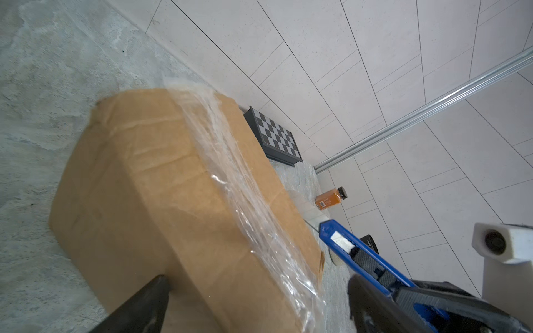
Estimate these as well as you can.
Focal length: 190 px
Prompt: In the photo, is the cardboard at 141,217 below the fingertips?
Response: no

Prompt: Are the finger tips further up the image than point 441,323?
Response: yes

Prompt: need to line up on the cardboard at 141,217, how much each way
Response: 2.1 inches to the left, then 1.2 inches up

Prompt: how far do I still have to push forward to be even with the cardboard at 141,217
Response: 0.4 inches

